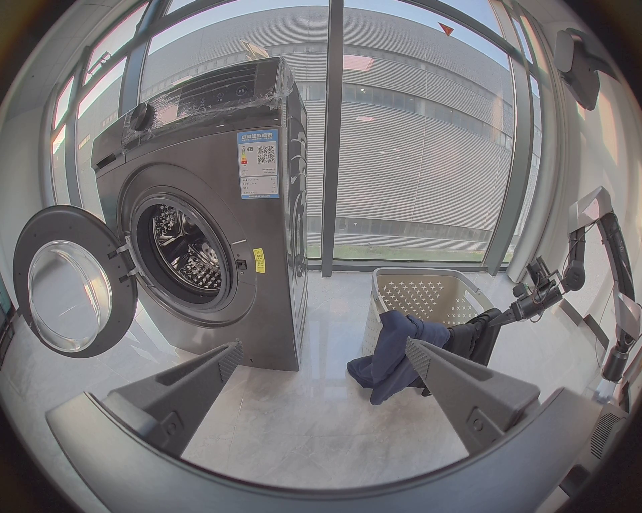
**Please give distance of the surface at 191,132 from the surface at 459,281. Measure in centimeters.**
Approximately 87 centimeters.

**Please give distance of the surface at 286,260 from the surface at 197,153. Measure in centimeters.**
Approximately 26 centimeters.

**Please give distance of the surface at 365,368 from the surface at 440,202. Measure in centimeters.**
Approximately 116 centimeters.

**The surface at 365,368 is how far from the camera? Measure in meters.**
Approximately 0.45 meters.

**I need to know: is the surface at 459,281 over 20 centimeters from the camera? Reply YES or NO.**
YES.

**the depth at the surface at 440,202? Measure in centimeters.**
Approximately 104 centimeters.

